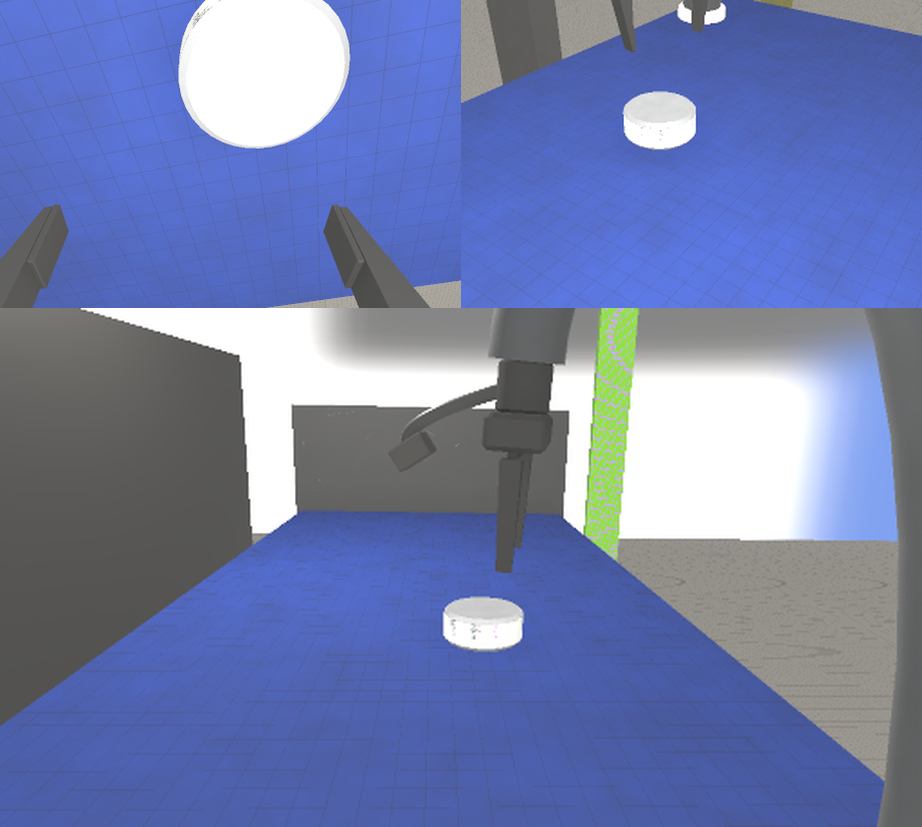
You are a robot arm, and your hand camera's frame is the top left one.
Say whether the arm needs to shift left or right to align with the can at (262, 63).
right
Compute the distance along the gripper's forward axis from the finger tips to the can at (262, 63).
6.6 centimetres
